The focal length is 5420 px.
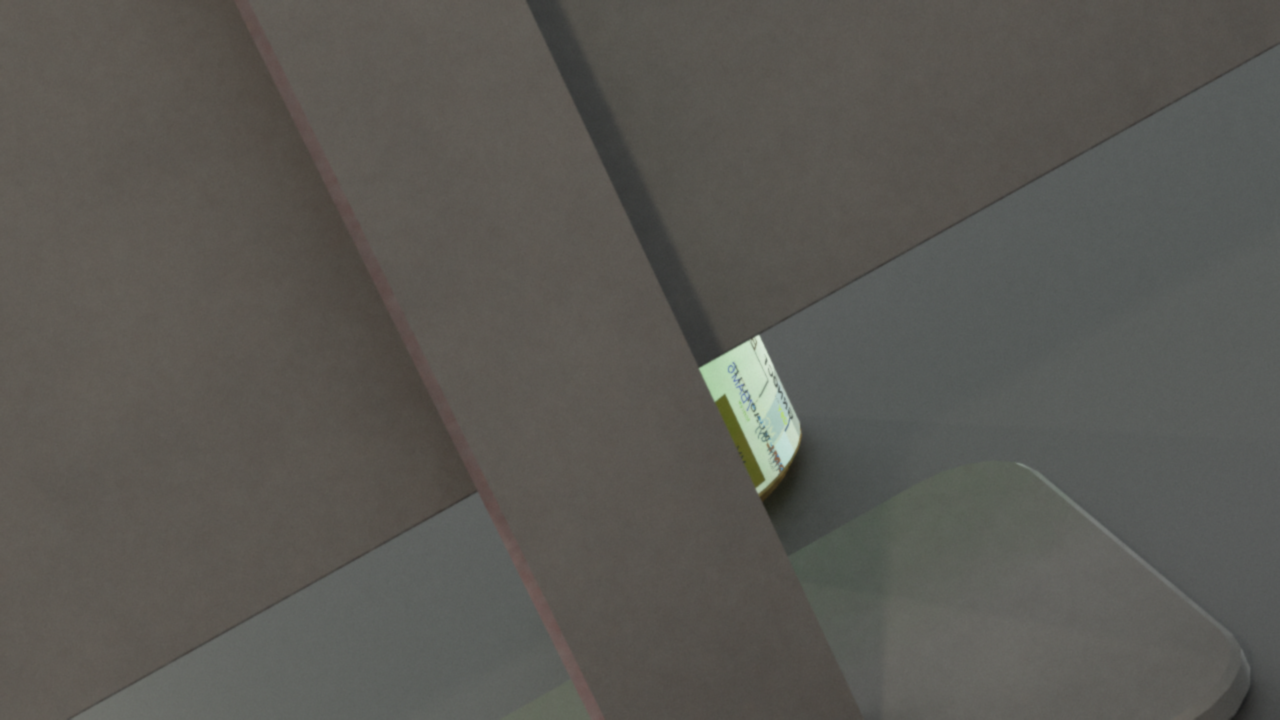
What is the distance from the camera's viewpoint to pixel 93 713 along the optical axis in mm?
1492

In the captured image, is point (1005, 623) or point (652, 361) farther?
point (1005, 623)

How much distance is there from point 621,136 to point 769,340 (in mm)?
289

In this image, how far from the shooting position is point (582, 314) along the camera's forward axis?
4.000 feet

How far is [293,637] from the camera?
148.2 cm

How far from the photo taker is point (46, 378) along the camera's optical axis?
3.975 feet

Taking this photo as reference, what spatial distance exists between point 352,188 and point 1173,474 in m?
0.27

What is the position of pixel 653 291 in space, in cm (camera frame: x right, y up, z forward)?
(0.3, 1.5, 122.3)

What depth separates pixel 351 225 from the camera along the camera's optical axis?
47.68 inches

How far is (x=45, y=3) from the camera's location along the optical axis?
118.5 cm

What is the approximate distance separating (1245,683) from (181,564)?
247 mm

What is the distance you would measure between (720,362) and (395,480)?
192mm

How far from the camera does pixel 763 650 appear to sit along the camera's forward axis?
126.0 cm

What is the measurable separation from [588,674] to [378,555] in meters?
0.27

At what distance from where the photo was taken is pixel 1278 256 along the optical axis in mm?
1437

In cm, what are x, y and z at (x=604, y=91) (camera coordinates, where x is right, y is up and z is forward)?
(-0.8, 6.1, 123.3)

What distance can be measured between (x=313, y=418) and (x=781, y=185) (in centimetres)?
12.2

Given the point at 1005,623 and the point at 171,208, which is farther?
the point at 1005,623

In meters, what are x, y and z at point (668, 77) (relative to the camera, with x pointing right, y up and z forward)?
(0.007, 0.065, 1.237)

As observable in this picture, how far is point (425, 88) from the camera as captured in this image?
46.89 inches
